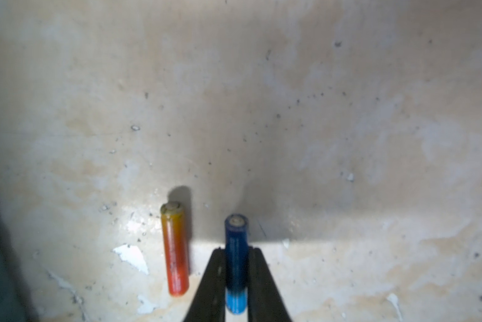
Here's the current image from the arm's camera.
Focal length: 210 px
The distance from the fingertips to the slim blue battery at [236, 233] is 2 centimeters.
